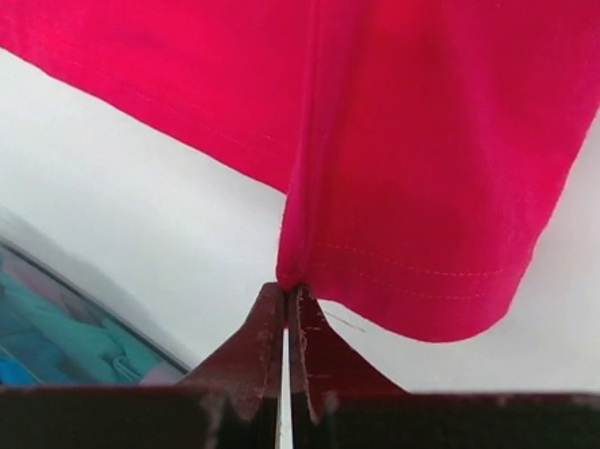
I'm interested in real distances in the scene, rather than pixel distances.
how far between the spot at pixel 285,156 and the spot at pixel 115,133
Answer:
About 11.0cm.
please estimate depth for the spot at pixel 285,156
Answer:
About 19.6cm.
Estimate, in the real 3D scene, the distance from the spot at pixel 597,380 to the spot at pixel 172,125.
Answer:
About 18.6cm.
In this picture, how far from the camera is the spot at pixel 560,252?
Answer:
About 15.6cm.
